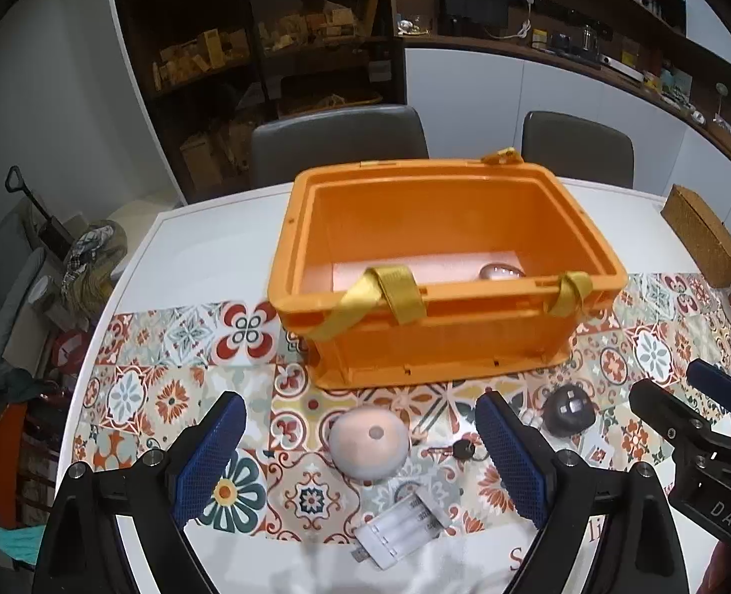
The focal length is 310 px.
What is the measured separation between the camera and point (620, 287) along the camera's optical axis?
185mm

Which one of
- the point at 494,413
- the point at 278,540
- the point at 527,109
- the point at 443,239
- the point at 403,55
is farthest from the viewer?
the point at 527,109

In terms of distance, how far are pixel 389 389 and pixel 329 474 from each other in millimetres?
104

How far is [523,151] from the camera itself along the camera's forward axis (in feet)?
1.787

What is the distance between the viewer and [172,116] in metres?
0.826

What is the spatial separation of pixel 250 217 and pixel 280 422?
38.1 centimetres

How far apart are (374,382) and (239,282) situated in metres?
0.252

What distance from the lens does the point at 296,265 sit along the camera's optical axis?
0.779ft

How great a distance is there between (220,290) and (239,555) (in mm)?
345

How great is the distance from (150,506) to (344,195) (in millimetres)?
321

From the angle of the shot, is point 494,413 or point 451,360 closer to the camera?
point 494,413

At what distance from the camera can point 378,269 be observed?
7.40 inches

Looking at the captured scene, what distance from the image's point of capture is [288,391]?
0.308 m

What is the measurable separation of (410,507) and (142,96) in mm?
1233

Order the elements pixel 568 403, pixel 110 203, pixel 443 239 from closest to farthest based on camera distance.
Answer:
pixel 568 403, pixel 443 239, pixel 110 203

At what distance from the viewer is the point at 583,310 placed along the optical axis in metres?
0.201

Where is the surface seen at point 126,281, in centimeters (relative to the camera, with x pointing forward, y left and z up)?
(45.3, 44.8, 3.5)

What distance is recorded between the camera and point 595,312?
0.209 meters

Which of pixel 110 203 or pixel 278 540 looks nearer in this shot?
pixel 278 540

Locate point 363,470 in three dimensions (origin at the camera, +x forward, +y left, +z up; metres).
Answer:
(0.230, 0.001, -0.145)

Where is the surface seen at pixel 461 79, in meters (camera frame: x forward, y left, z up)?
(0.719, -0.288, 0.649)

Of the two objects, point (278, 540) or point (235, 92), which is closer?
point (278, 540)

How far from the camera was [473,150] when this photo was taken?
906 millimetres
